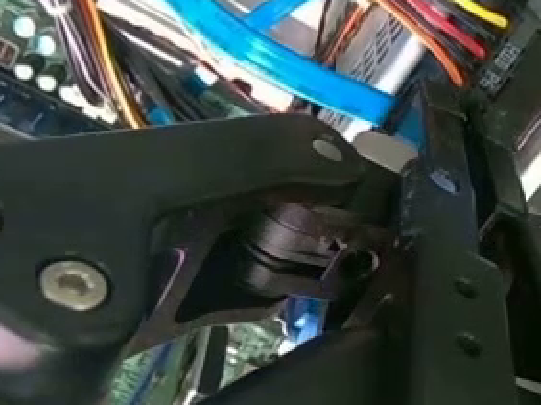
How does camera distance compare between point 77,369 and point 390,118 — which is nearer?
point 77,369

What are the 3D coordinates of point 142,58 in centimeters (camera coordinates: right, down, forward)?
(-4.2, -4.8, 26.2)

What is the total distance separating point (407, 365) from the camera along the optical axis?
2.95 inches

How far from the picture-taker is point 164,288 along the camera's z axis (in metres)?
0.097

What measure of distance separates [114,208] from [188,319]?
0.026 metres

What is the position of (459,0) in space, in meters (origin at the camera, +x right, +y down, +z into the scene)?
(0.038, -0.041, 0.148)

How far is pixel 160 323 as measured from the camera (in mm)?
100

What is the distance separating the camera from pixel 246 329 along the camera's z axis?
1.249 feet

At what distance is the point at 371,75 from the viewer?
18.7 centimetres

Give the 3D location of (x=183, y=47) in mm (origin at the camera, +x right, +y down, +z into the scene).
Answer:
(-29, -54, 271)

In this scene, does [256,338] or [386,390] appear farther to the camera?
[256,338]

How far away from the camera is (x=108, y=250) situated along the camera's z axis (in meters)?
0.079

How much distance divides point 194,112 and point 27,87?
83 millimetres

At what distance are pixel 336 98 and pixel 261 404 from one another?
9.7 cm

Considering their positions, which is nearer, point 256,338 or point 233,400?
point 233,400

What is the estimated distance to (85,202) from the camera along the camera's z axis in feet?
0.273

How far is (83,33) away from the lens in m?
0.249

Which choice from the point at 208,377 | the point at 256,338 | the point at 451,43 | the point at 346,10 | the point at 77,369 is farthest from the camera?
the point at 256,338

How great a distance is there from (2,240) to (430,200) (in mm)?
61

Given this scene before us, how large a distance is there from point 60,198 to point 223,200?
0.020m

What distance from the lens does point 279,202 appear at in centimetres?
10.4

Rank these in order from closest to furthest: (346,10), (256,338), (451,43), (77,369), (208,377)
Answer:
(77,369) < (451,43) < (346,10) < (208,377) < (256,338)
